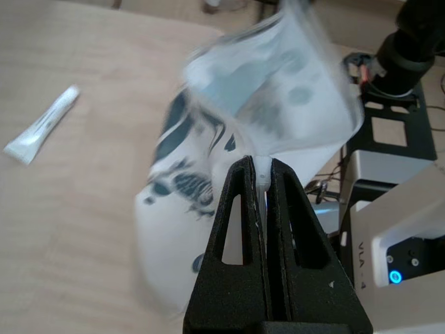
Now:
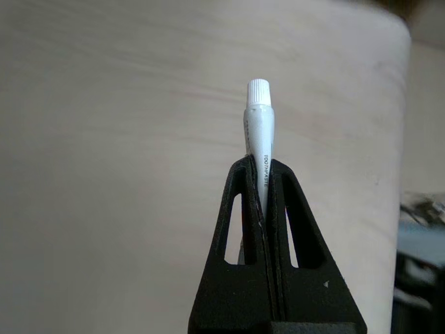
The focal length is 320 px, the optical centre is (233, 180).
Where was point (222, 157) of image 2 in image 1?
[51, 175]
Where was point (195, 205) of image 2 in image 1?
[25, 222]
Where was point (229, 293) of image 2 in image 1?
on the gripper
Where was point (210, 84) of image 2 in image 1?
[38, 111]
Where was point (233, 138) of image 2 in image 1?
[61, 156]
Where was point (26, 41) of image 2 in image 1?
out of view
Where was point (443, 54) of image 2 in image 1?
[335, 49]
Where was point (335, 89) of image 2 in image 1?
[158, 99]
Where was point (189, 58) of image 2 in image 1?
[17, 89]
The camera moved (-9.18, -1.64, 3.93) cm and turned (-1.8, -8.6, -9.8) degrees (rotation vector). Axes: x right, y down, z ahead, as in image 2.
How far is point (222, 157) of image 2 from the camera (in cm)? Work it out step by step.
Same point in image 1: (51, 175)
Lens distortion: small
Without the rotation = (51, 175) rotated by (1.8, 8.6, 9.8) degrees = (113, 141)
Shift in x = 113 - 222 = -109 px
Pixels from centre = 113 - 233 = -120 px
Depth = (focal length × move right - pixels from centre × move ahead) / shift = (320 × (-9.18) - (-120) × 3.93) / (-109) = (-2937.6 - (-471.6)) / (-109) = -2466 / (-109) = 22.6 cm
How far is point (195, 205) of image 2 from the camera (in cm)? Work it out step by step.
Same point in image 1: (25, 222)
Lens distortion: small
Without the rotation = (25, 222) rotated by (1.8, 8.6, 9.8) degrees = (85, 180)
Shift in x = 85 - 195 = -110 px
Pixels from centre = 85 - 233 = -148 px
Depth = (focal length × move right - pixels from centre × move ahead) / shift = (320 × (-9.18) - (-148) × 3.93) / (-110) = (-2937.6 - (-581.64)) / (-110) = -2355.96 / (-110) = 21.4 cm
